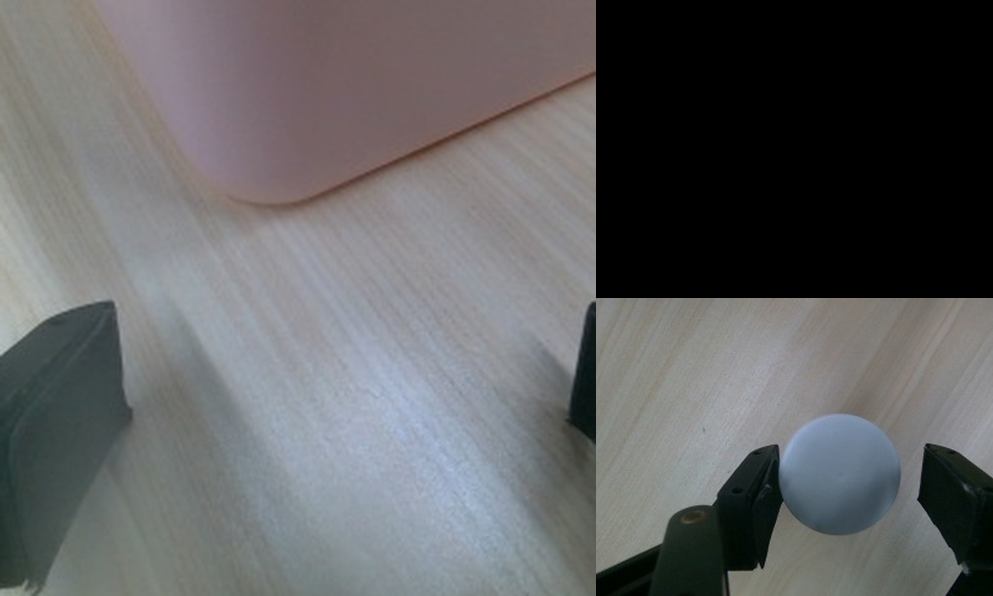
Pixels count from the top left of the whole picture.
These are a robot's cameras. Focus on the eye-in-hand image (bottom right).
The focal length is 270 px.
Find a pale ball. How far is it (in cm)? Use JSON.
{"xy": [839, 472], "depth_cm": 8.9}
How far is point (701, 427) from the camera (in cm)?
13.6
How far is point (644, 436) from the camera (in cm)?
13.4
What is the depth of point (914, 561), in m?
0.15
